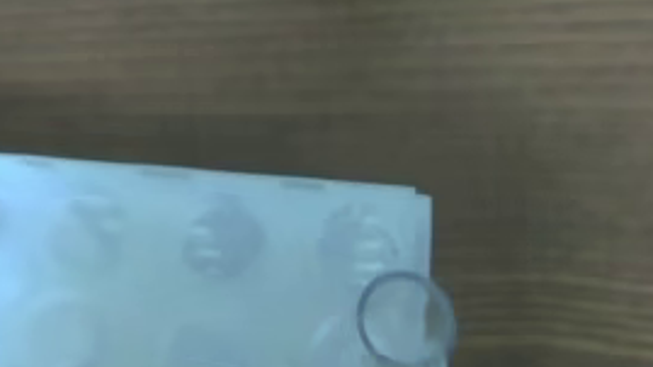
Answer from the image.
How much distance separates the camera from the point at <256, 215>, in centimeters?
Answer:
Depth: 17.8 cm.
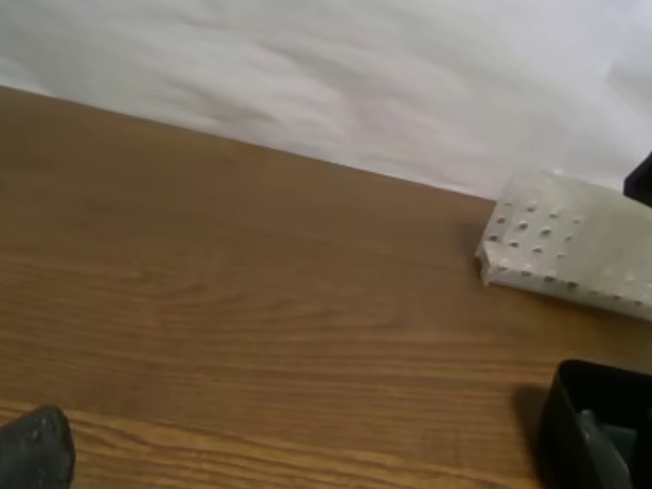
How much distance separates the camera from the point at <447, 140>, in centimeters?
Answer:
Depth: 62.4 cm.
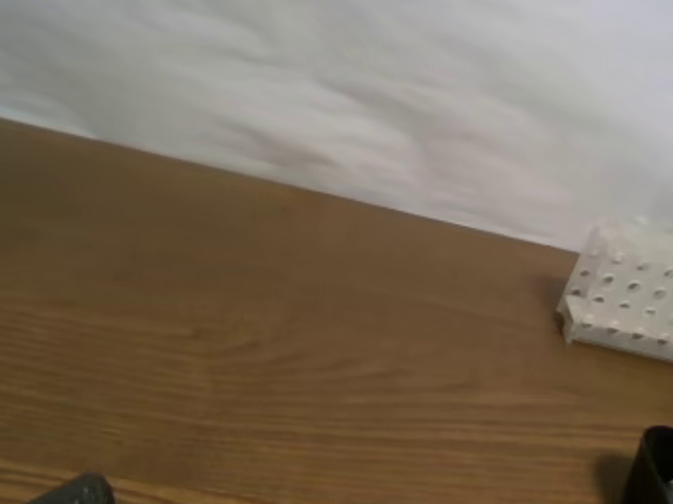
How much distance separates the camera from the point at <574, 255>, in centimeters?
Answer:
Depth: 63.5 cm.
